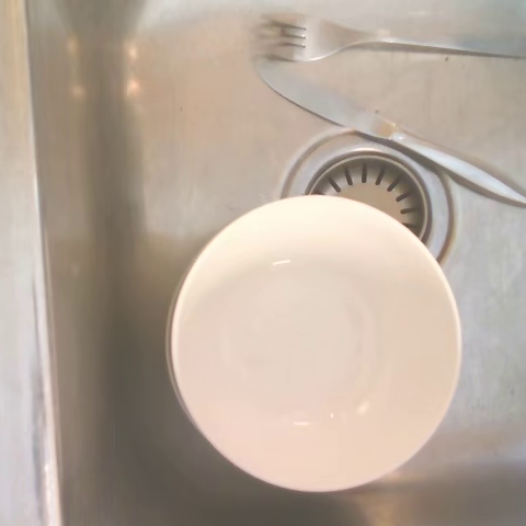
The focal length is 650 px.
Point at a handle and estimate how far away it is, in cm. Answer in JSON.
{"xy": [471, 172], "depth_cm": 43.8}
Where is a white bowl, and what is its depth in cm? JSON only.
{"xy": [315, 326], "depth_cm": 36.6}
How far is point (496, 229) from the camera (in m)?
0.441
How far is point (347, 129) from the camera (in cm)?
43.4
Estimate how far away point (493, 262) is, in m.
0.441
